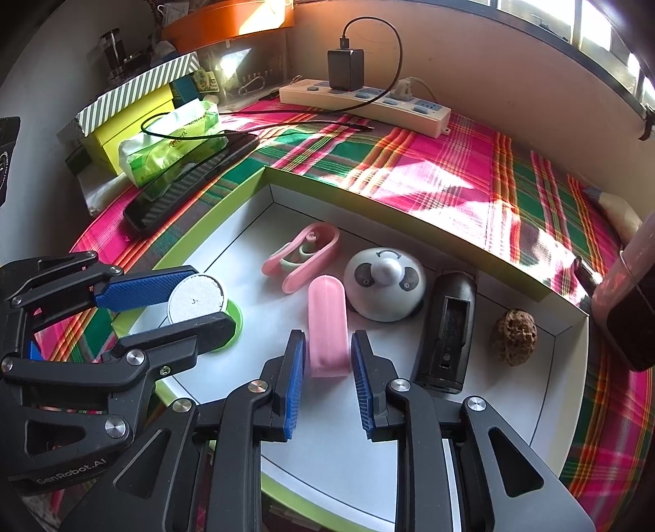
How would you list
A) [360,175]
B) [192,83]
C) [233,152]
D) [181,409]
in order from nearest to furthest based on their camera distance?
[181,409] → [360,175] → [233,152] → [192,83]

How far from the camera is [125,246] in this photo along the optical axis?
18.4cm

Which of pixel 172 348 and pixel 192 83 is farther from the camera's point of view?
pixel 192 83

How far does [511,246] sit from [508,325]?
9.2 cm

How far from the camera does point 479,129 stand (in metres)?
0.279

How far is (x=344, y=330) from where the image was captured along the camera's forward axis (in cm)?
11.1

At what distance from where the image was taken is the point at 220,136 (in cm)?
24.5

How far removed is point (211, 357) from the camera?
127 millimetres

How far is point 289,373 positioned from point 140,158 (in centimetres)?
28.5

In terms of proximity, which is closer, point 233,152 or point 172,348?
point 172,348

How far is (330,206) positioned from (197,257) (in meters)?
0.092

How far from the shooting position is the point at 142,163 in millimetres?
210

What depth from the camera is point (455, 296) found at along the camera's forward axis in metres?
0.116

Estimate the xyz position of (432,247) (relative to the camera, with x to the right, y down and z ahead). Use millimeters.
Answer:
(61, -15, 135)

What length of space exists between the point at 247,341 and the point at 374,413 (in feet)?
0.282

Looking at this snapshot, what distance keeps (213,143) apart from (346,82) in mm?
200

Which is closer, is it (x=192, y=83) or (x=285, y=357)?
(x=285, y=357)

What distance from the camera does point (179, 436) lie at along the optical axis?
0.051m

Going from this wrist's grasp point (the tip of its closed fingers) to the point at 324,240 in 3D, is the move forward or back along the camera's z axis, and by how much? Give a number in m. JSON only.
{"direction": "forward", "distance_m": 0.020}

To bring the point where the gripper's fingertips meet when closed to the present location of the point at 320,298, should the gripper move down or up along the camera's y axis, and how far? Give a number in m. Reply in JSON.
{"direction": "up", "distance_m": 0.025}

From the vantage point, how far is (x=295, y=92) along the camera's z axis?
1.011 ft

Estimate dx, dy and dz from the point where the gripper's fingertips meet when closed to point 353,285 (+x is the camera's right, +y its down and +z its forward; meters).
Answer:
(0.014, -0.031, 0.002)

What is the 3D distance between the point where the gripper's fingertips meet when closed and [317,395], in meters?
0.028

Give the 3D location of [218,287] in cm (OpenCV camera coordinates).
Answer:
(-5.2, 0.6, 11.5)

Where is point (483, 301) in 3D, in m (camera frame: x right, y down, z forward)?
(0.097, 0.017, 0.134)

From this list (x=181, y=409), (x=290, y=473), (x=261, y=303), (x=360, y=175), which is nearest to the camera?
(x=181, y=409)

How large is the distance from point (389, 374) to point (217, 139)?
1.006ft
